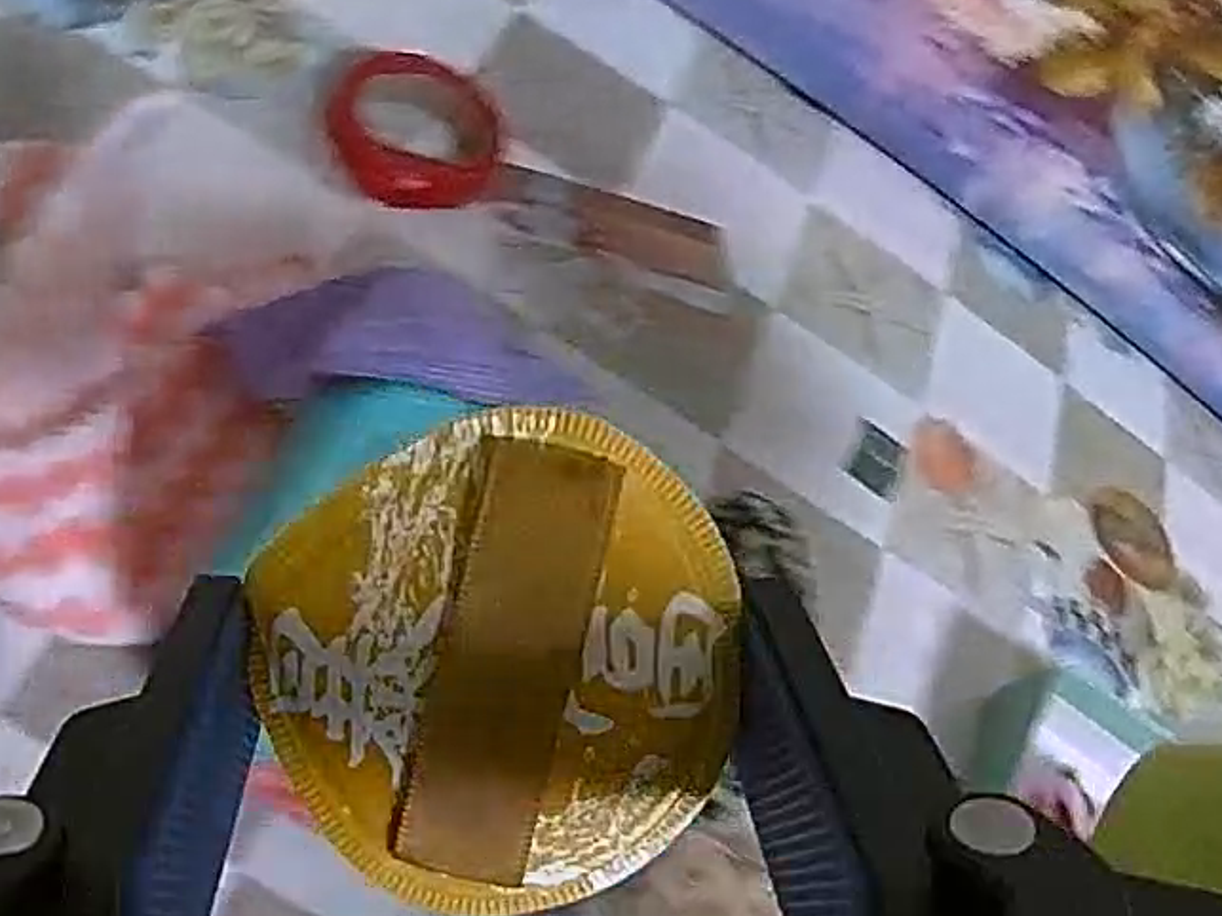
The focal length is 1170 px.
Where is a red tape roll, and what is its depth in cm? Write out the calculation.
Position in the image: (386, 173)
Opposite edges: (325, 130), (502, 130)
Span in the image = 502 - 325 = 177 px
Actual span ≈ 5.8 cm
Distance from the camera = focal length · actual span / span in the image = 1170 · 5.8 / 177 = 38.3 cm
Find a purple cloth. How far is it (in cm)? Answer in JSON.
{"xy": [375, 327], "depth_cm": 24.0}
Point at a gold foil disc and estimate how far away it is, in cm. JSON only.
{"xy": [354, 584], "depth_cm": 11.0}
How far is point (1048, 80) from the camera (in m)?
0.43
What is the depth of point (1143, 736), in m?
0.33
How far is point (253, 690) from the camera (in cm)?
10.9
